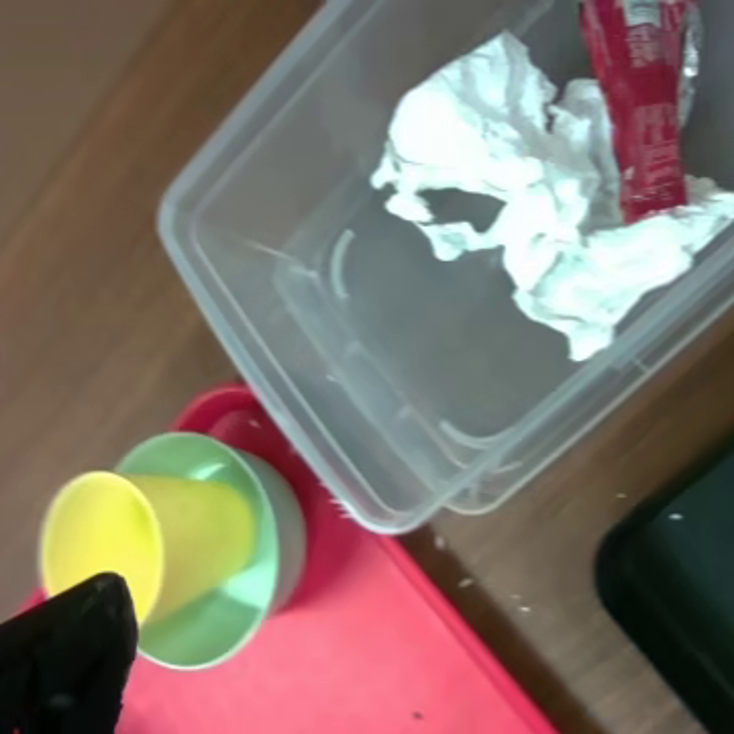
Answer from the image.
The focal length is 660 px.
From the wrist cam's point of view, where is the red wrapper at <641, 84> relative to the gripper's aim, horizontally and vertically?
8.2 centimetres right, 6.3 centimetres up.
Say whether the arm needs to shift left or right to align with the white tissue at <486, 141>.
Right.
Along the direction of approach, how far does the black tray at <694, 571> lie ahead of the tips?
15.9 centimetres.
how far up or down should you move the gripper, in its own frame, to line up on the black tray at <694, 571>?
13.5 centimetres down.
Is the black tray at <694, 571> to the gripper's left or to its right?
Right.
